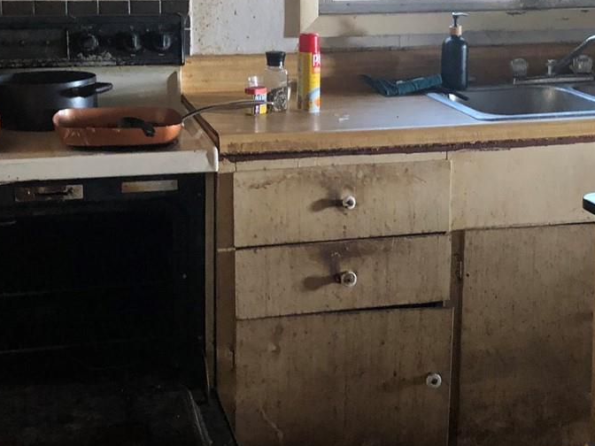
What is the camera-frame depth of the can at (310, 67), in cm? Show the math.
Edges: (310, 31), (309, 112)
True size parallel to the image plane ≈ 20.3 cm
Apparent size = √((310 - 309)² + (112 - 31)²) = 81 px
Focal length ≈ 1140 px
Distance = focal length · true size / apparent size = 1140 · 20.3 / 81 = 285.7 cm
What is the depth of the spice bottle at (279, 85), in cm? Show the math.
Edges: (271, 50), (282, 111)
True size parallel to the image plane ≈ 15.6 cm
Apparent size = √((282 - 271)² + (111 - 50)²) = 62 px
Distance = focal length · true size / apparent size = 1140 · 15.6 / 62 = 286.8 cm
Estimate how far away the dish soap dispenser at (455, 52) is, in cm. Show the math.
Edges: (454, 13), (454, 93)
True size parallel to the image plane ≈ 22.6 cm
Apparent size = 93 - 13 = 80 px
Distance = focal length · true size / apparent size = 1140 · 22.6 / 80 = 322.1 cm
